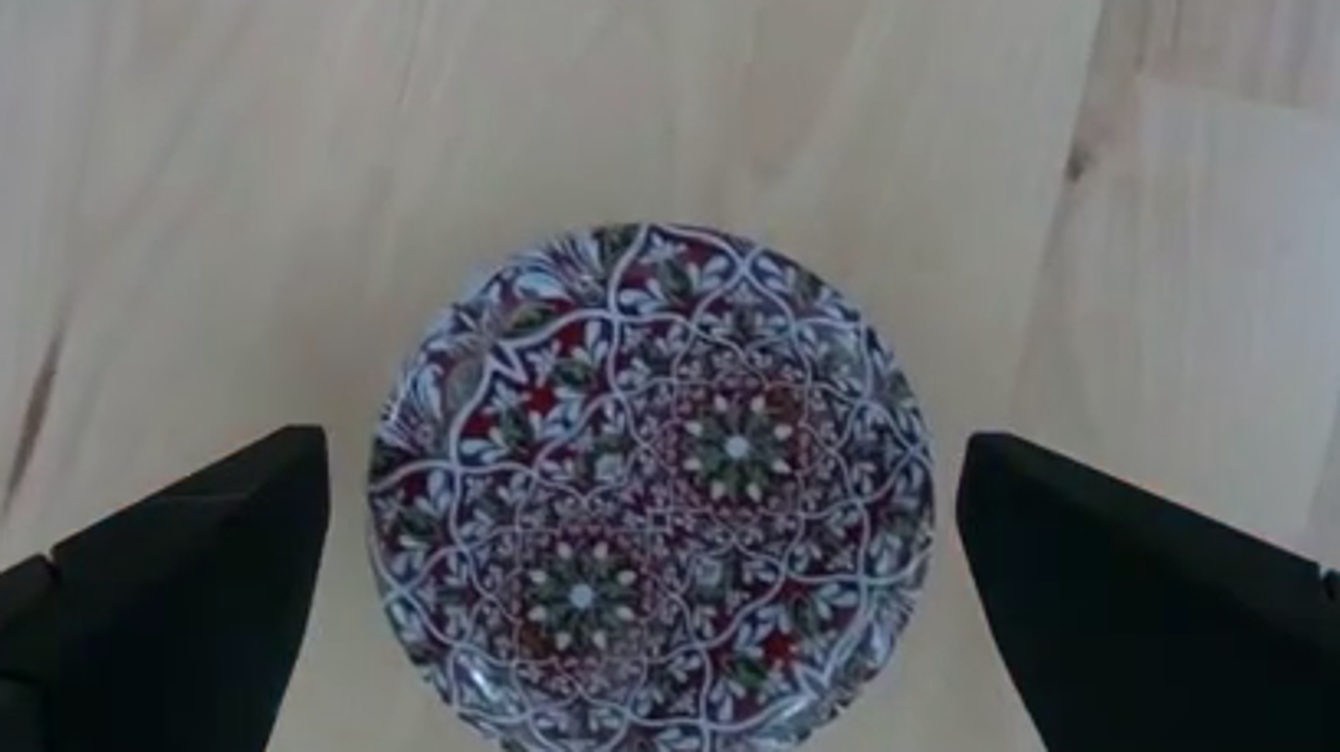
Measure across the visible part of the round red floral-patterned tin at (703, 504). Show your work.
Physical size ≈ 5.8 cm
Opposite edges: (372, 504), (931, 504)
Apparent size = 931 - 372 = 559 px
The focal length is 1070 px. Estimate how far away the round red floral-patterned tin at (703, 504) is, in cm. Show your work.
Depth = focal length * physical size / apparent size = 1070 * 5.8 / 559 = 11.1 cm
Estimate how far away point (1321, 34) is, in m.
0.150
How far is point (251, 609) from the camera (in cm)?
8.6
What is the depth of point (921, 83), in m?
0.149
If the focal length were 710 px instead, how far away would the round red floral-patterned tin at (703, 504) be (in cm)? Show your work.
Depth = focal length * physical size / apparent size = 710 * 5.8 / 559 = 7.4 cm
